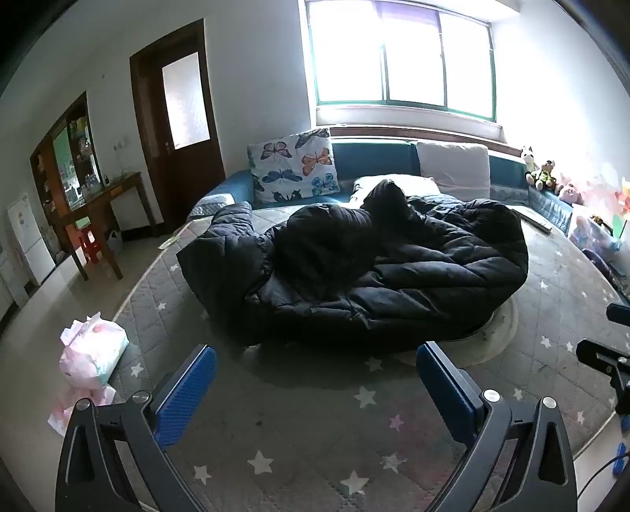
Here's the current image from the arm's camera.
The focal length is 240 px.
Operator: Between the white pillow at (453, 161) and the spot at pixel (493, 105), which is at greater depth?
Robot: The spot at pixel (493, 105)
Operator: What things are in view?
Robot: Puffer coat, pillows, sofa, window, door, plastic bag, soft toys, gripper
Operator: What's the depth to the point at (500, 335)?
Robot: 1.0 feet
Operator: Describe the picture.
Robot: A black puffer coat lies on a grey star-patterned quilted surface in front of a blue sofa, with two gripper fingers in the foreground.
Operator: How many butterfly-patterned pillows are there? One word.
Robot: One
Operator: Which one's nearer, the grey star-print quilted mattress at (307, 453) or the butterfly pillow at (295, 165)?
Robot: The grey star-print quilted mattress
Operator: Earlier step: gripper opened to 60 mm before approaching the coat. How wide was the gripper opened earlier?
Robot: 60 mm
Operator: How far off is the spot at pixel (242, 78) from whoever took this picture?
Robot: 5.2 feet
